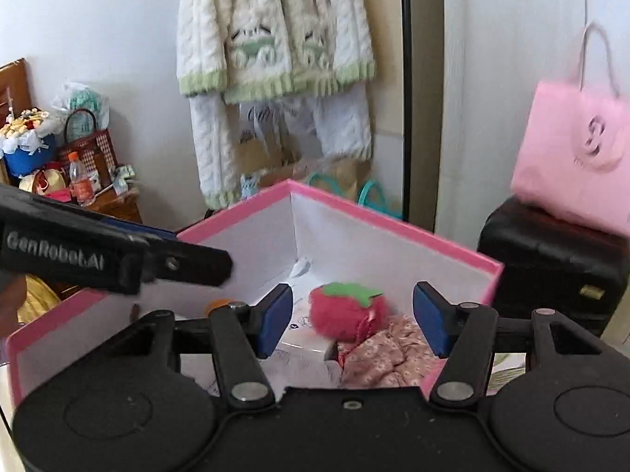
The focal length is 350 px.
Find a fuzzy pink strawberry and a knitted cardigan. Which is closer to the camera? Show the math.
Fuzzy pink strawberry: pixel (346, 309), depth ≈ 24.4 cm
Knitted cardigan: pixel (271, 22), depth ≈ 74.3 cm
Depths: 24.4 < 74.3
Answer: fuzzy pink strawberry
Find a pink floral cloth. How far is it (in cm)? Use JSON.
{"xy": [384, 357], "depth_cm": 21.3}
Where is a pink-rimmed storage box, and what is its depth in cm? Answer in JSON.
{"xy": [392, 222], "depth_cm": 24.7}
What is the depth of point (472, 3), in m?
0.668
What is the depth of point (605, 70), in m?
0.544
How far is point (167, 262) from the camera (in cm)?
11.2
